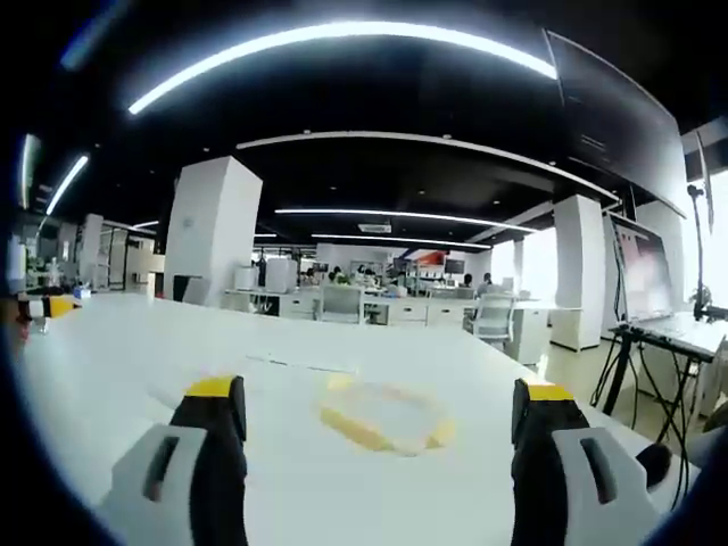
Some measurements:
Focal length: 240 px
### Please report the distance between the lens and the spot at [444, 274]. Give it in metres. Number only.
5.05

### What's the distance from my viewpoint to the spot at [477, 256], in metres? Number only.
5.09

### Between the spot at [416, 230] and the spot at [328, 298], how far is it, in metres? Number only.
3.29

